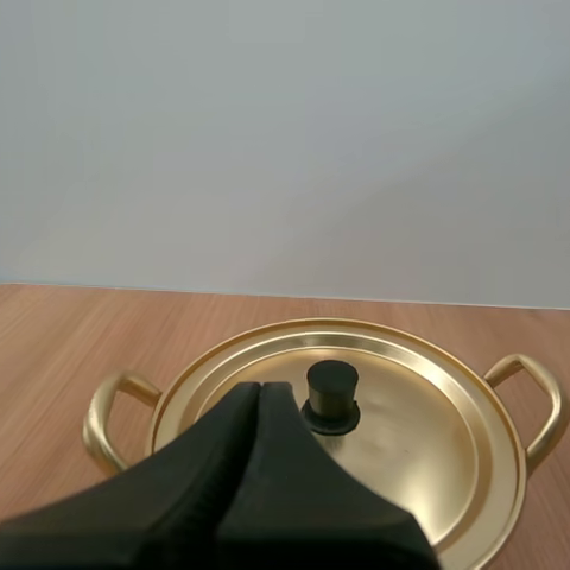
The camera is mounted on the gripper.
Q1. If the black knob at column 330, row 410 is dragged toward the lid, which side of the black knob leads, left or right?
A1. Right

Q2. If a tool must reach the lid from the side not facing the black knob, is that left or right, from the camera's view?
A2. Right

